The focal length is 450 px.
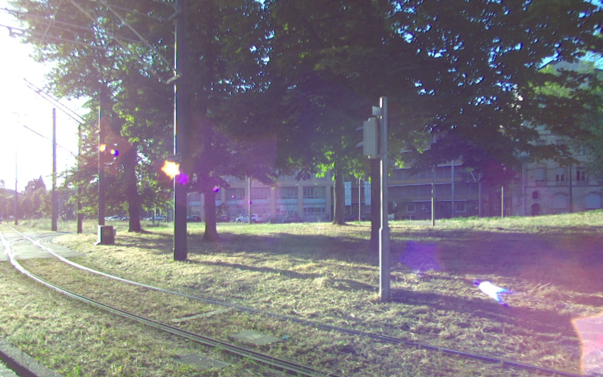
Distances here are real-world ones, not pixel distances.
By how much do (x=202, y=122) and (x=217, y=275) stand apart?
9.28 meters

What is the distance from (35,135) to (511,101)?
2842 cm

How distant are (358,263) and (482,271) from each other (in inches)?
107

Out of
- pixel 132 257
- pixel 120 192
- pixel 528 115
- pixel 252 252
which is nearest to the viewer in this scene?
pixel 528 115

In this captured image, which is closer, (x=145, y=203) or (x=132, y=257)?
(x=132, y=257)

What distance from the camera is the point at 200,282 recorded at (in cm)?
974

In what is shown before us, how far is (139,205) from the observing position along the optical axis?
82.4ft

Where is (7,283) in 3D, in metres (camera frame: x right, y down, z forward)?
(-6.75, 2.12, 10.03)

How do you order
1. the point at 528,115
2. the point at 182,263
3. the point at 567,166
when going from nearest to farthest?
1. the point at 528,115
2. the point at 567,166
3. the point at 182,263

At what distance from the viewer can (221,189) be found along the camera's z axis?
18019 millimetres

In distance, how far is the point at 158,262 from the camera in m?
13.0

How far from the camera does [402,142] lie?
1320 cm

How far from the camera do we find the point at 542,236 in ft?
49.1

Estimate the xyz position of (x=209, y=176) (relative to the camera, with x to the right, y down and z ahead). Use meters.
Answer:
(-3.52, -0.46, 17.23)

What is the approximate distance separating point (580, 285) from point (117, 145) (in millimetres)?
21698

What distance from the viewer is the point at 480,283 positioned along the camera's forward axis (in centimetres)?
763

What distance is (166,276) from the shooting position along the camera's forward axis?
10861 millimetres

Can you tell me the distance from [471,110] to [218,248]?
9677 mm

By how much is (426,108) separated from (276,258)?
560 cm

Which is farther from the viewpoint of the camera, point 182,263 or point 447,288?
point 182,263

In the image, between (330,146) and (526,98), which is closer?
(526,98)

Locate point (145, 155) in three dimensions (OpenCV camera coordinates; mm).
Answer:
(-8973, -1855, 25681)

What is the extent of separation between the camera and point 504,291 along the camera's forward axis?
7139 millimetres
